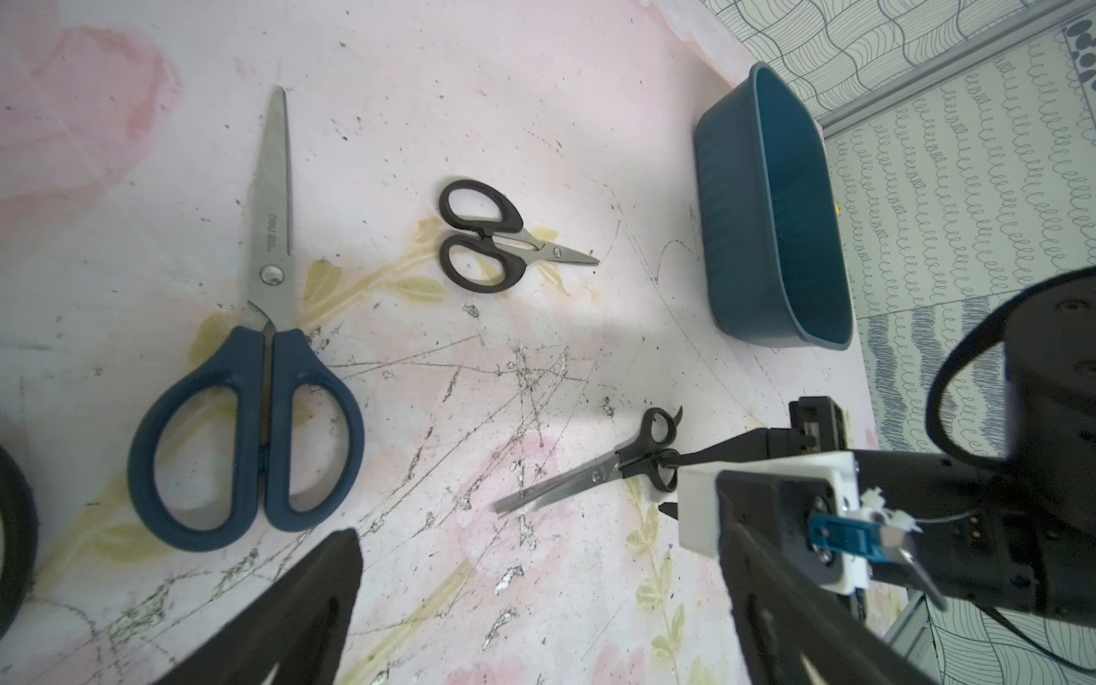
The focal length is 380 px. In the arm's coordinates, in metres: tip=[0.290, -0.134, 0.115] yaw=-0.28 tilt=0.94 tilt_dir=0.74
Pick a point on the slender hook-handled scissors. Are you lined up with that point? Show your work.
Slender hook-handled scissors: at (645, 458)
Where the gripper would land if it went straight down: (413, 508)
Gap right in the image ≈ 0.151 m
Gap up in the image ≈ 0.019 m
Image right, in the arm's axes = (cos(yaw), sin(yaw)) = (cos(-0.28), sin(-0.28)) = (0.961, -0.276)
Image up, in the arm's axes = (-sin(yaw), cos(yaw)) = (0.276, 0.961)
Move = gap right · image right + gap up · image up = 0.151 · (0.961, -0.276) + 0.019 · (0.276, 0.961) = (0.150, -0.023) m
New position = tip + move = (0.290, -0.134) + (0.150, -0.023) = (0.440, -0.157) m
Distance to move = √(0.150² + (-0.023)²) = 0.152 m
Lined up (within 0.02 m)? 0.152 ≥ 0.02, so no
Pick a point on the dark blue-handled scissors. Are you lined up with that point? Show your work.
Dark blue-handled scissors: at (234, 369)
Where the gripper would land if it went straight down: (413, 508)
Gap right in the image ≈ -0.072 m
Gap up in the image ≈ 0.049 m
Image right, in the arm's axes = (cos(yaw), sin(yaw)) = (cos(-0.28), sin(-0.28)) = (0.961, -0.276)
Image up, in the arm's axes = (-sin(yaw), cos(yaw)) = (0.276, 0.961)
Move = gap right · image right + gap up · image up = -0.072 · (0.961, -0.276) + 0.049 · (0.276, 0.961) = (-0.056, 0.067) m
New position = tip + move = (0.290, -0.134) + (-0.056, 0.067) = (0.234, -0.067) m
Distance to move = √((-0.056)² + 0.067²) = 0.087 m
Lined up (within 0.02 m)? 0.087 ≥ 0.02, so no
